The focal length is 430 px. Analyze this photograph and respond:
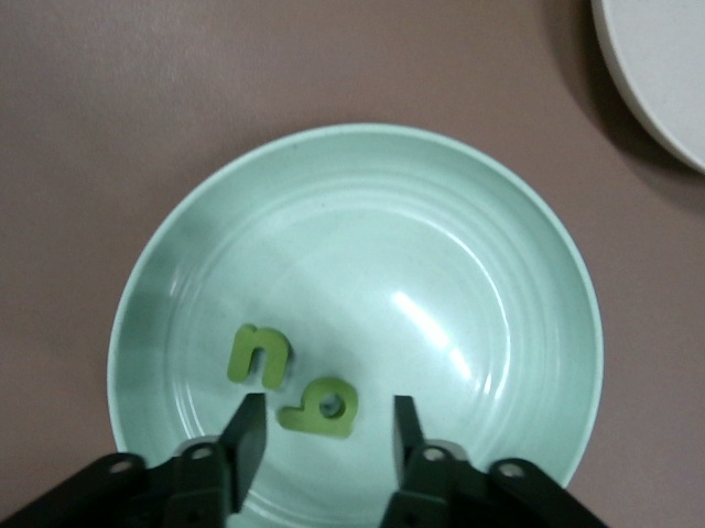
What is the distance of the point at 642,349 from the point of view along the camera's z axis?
21.5 centimetres

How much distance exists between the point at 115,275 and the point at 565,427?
0.207 metres

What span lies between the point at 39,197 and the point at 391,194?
0.474 ft

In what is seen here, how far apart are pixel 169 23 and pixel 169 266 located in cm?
10.0

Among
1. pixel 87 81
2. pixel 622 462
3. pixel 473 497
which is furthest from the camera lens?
pixel 622 462

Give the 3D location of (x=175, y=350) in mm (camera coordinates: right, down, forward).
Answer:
(-74, 34, 175)

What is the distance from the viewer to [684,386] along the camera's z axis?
220mm

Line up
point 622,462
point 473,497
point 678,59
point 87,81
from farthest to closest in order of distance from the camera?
point 622,462 > point 678,59 > point 87,81 > point 473,497

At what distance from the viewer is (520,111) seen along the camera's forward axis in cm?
19.5

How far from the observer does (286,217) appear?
0.592ft

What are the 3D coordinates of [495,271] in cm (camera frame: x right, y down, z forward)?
(6.3, 0.1, 19.4)

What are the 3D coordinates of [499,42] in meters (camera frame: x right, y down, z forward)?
(0.065, -0.102, 0.191)

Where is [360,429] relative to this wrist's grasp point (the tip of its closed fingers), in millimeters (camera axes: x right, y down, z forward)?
(13, 12, 32)

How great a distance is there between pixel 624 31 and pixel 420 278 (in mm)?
146

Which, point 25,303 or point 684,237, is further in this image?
point 684,237

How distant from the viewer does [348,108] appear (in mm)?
185

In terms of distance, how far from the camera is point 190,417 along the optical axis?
0.585 feet

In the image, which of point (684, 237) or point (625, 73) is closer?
point (625, 73)

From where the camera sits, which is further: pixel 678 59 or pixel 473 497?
pixel 678 59

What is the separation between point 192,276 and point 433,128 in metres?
0.122

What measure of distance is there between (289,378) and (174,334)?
52 millimetres

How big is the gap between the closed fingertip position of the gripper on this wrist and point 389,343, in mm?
48

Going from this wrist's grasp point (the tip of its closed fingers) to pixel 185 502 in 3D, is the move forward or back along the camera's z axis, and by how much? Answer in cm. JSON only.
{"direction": "back", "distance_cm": 7.1}

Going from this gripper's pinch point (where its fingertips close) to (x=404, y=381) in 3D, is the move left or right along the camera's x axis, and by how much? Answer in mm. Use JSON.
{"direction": "right", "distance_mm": 33}

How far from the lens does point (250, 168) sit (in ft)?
0.526

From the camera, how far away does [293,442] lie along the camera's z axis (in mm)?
192

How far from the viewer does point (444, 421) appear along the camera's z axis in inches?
7.91
